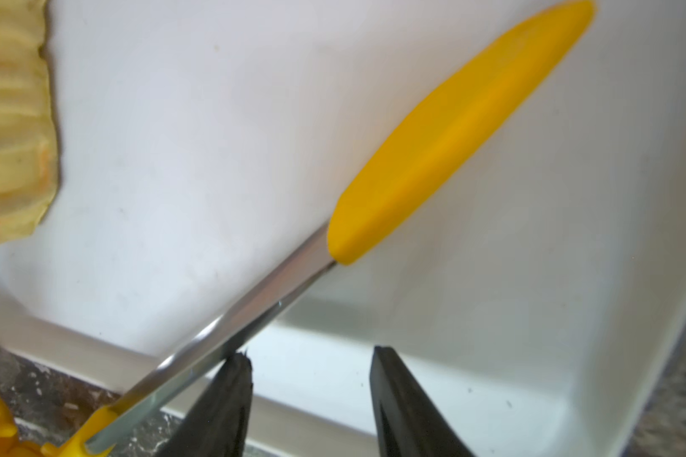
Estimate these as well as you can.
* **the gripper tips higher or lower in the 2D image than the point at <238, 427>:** higher
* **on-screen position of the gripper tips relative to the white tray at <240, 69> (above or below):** below
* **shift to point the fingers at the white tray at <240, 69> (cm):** 2.4 left, then 8.3 up
